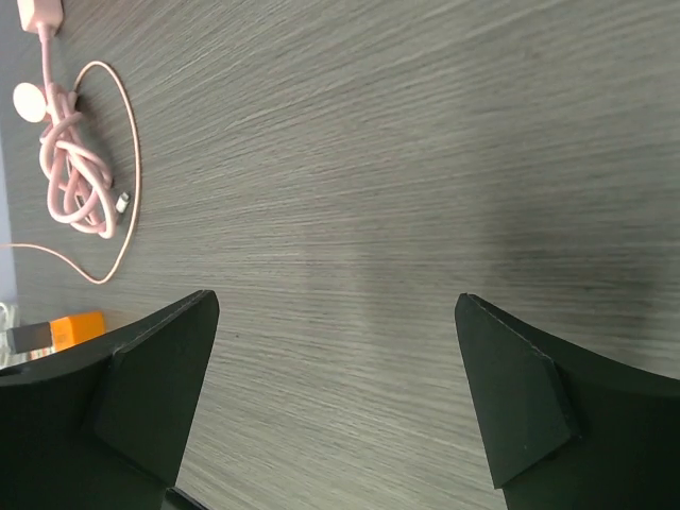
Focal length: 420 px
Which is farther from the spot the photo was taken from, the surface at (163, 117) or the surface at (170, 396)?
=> That would be the surface at (163, 117).
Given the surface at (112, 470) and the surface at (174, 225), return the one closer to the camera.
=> Pretty sure it's the surface at (112, 470).
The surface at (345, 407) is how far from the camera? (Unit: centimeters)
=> Estimated at 21.9cm.
